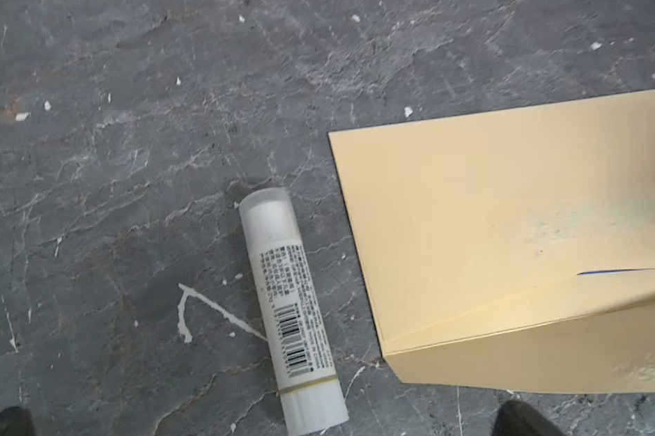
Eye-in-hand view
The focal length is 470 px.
Input: With pixel x growing to the right, is the x of the white glue stick near (290, 310) minus the x of the envelope near (573, 261) positive or negative?
Output: negative
Input: Moving leftward in the image from the envelope near (573, 261), is the gripper heading toward or away from the white glue stick near (290, 310)?
Output: toward
Input: Is it a mistake to try to cover the white glue stick near (290, 310) with a cloth cut exactly to the outline of the envelope near (573, 261)?
Output: no
Input: If the robot must push one through a tight opening, which is the riskier choice, the envelope near (573, 261) or the white glue stick near (290, 310)?
Output: the envelope
